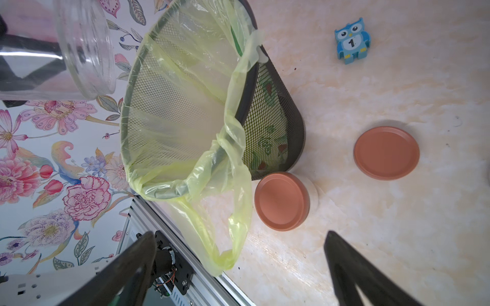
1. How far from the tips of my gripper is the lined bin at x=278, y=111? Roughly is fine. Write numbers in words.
Seven inches
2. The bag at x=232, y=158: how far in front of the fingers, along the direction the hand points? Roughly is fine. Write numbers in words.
Two inches
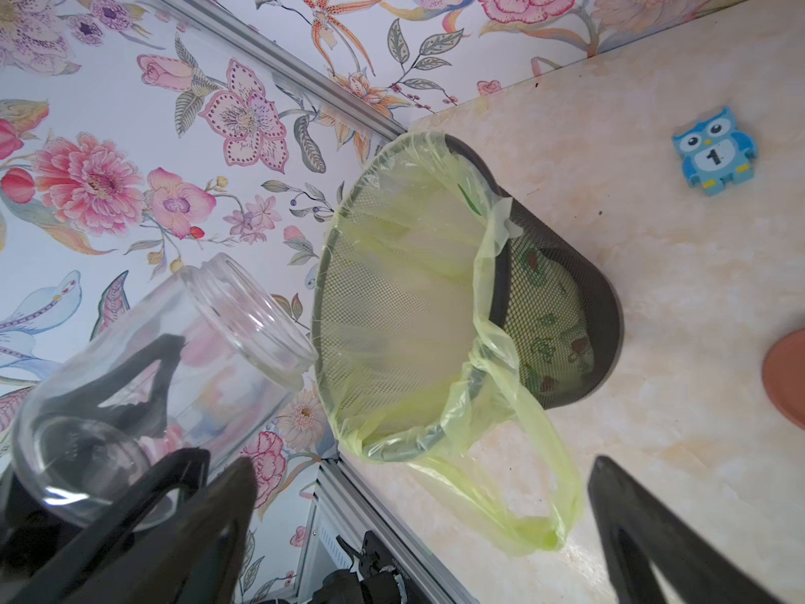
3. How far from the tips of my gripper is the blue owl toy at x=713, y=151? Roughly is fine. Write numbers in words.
Sixteen inches
